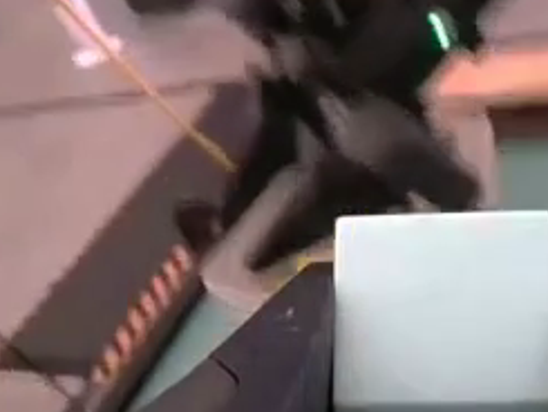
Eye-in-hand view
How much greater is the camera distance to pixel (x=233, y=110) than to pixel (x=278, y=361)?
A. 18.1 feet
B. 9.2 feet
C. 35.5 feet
B. 9.2 feet

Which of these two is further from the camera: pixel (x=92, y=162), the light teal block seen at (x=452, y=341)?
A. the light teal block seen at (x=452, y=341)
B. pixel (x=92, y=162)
B. pixel (x=92, y=162)

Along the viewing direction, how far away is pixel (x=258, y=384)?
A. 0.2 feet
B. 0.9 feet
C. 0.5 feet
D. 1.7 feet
A. 0.2 feet

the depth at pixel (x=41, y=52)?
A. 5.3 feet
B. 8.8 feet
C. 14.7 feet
C. 14.7 feet

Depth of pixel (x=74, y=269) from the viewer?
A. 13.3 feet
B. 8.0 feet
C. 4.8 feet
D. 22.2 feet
B. 8.0 feet

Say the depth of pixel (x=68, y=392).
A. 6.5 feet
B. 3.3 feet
A. 6.5 feet

